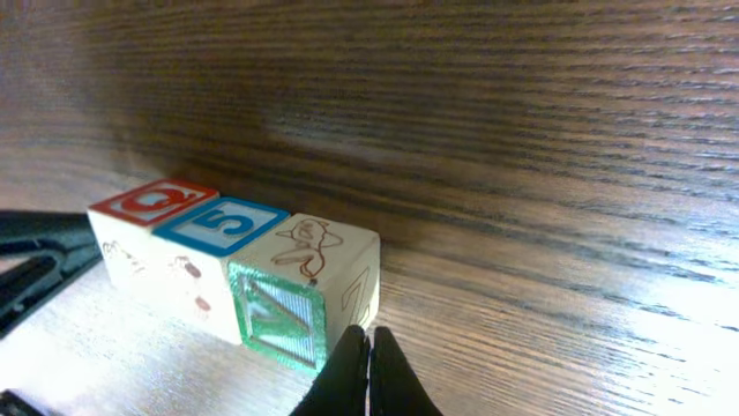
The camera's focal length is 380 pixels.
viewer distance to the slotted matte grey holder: Not in frame.
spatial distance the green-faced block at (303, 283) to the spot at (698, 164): 8.2 centimetres.
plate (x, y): Not visible.
